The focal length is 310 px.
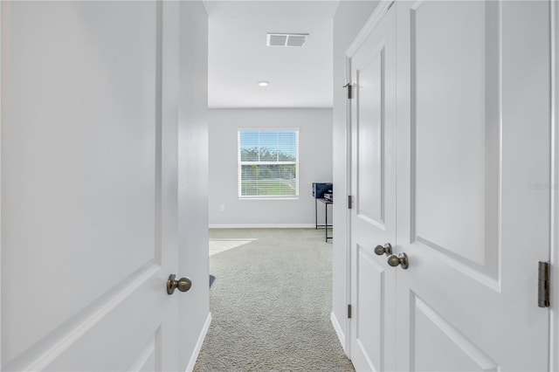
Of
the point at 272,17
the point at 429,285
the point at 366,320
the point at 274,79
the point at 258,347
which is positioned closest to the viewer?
the point at 429,285

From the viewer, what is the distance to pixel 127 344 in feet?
2.27

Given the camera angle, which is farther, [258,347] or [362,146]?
[258,347]

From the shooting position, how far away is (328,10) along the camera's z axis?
2.47 metres

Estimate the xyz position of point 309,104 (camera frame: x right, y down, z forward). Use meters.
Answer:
(0.61, -1.65, 6.33)

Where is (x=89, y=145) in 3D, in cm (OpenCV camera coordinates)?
(-34, -7, 57)

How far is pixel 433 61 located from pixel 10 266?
1174 mm

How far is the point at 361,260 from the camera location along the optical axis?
1.86 meters

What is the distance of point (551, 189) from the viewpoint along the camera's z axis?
60cm

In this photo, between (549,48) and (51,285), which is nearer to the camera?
(51,285)

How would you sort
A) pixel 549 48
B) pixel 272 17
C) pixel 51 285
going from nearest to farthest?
pixel 51 285 < pixel 549 48 < pixel 272 17

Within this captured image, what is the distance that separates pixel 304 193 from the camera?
22.6 ft

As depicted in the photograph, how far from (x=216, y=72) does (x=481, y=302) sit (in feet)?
13.4

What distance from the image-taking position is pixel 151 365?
82cm

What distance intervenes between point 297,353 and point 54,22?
2.19 m

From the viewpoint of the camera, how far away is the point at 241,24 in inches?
107

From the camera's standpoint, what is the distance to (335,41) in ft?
8.02

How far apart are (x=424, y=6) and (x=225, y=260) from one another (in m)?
3.86

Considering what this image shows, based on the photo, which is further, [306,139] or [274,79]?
[306,139]

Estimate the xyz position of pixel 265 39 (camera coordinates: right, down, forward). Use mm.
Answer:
(-131, -1421, 3051)

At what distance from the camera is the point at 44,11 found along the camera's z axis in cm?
46

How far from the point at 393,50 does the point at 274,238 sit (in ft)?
15.4

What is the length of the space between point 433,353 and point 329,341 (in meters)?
1.38
